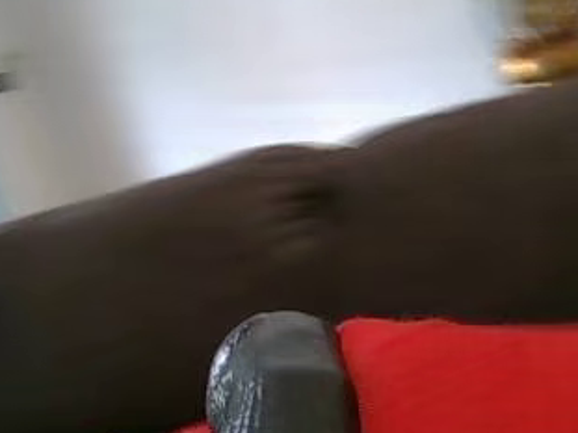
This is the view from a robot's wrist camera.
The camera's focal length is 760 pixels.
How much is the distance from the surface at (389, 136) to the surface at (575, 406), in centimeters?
Around 57.8 cm, point to point.

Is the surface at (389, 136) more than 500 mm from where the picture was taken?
Yes

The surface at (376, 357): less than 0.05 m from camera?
No

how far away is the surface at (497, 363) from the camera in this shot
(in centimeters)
Roughly 6.4 cm.

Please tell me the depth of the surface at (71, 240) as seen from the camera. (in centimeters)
That's 71.4 cm.

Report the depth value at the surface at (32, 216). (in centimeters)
Depth: 76.2 cm.

